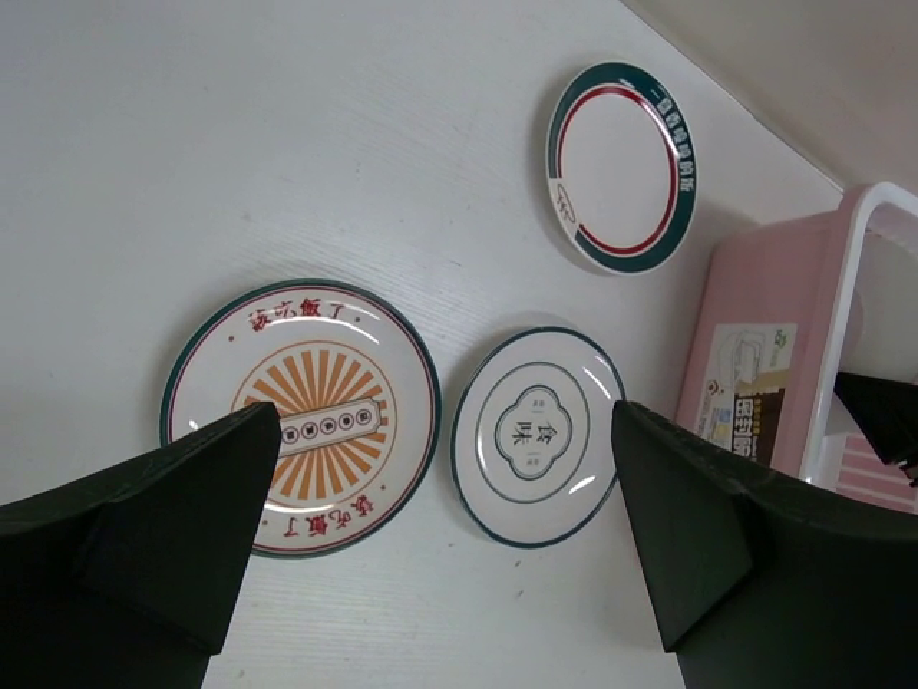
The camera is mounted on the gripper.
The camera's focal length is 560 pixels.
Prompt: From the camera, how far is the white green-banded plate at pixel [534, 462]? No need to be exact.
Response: 46 centimetres

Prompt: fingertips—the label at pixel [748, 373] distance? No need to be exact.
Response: 42 centimetres

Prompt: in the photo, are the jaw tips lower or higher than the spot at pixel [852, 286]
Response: lower

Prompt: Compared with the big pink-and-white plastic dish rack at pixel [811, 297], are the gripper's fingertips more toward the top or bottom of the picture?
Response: bottom

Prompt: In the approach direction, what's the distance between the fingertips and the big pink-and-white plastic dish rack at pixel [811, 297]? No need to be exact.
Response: 23 centimetres

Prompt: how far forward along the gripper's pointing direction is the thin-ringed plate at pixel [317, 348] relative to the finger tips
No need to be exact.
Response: 15 centimetres

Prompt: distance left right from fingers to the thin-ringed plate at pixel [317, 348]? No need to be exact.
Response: left: 9 centimetres

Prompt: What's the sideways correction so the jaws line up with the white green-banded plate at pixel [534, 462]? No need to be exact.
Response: right: 7 centimetres

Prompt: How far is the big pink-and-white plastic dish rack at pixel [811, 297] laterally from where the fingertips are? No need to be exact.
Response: right: 29 centimetres

